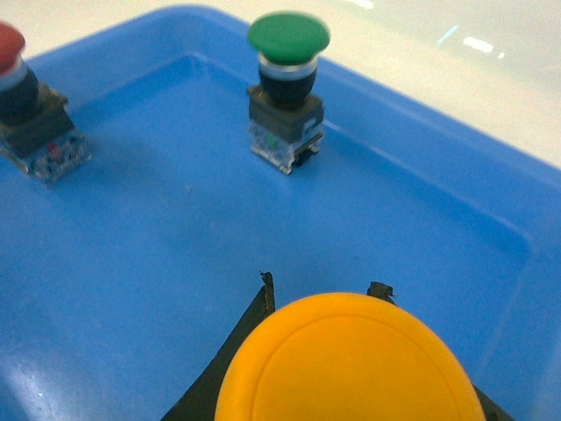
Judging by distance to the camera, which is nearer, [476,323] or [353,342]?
[353,342]

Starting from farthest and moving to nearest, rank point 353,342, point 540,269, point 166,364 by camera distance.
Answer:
point 540,269 → point 166,364 → point 353,342

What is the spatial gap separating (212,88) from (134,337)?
0.609 ft

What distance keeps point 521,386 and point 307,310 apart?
102 millimetres

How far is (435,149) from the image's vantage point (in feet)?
0.656

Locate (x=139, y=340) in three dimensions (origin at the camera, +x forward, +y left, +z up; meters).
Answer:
(0.147, 0.062, -0.053)

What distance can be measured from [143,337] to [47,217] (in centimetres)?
9.1

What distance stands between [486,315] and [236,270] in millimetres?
119

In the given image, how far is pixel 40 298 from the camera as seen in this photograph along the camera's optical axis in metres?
0.157

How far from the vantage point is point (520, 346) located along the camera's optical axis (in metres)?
0.135

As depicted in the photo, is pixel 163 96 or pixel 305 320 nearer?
pixel 305 320

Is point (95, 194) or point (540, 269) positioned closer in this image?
point (540, 269)

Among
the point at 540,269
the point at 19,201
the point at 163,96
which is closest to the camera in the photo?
the point at 540,269

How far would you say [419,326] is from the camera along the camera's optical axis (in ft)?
0.225

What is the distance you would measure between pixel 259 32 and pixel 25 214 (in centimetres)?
15.5

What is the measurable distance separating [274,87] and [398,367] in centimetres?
14.2

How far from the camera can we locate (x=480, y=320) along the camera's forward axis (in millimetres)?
158

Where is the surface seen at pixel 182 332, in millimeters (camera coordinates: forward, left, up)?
(150, 44, -51)

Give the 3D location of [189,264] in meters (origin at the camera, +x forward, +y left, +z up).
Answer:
(0.170, 0.047, -0.024)

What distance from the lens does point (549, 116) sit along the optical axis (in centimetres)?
25.9

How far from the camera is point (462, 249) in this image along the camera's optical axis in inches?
7.14

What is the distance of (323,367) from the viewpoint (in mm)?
64

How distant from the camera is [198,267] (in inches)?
6.66
